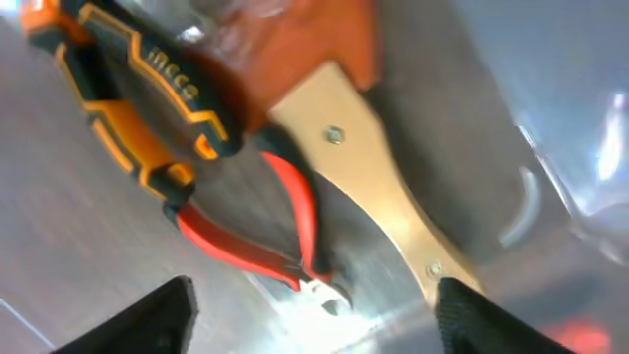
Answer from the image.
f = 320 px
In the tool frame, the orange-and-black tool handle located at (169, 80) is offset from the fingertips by 6 cm to the left, 5 cm up and 6 cm forward.
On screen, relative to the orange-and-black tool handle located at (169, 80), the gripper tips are lower.
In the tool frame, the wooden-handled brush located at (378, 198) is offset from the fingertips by 3 cm to the right, 1 cm up and 5 cm forward.
